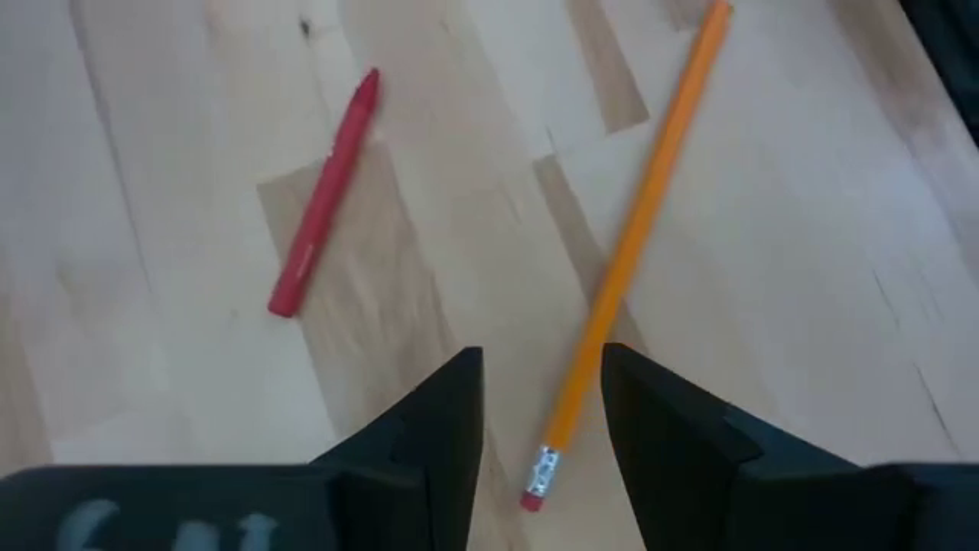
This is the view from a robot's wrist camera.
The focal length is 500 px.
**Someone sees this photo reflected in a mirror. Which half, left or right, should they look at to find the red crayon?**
right

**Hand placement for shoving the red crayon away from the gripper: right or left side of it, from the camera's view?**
right

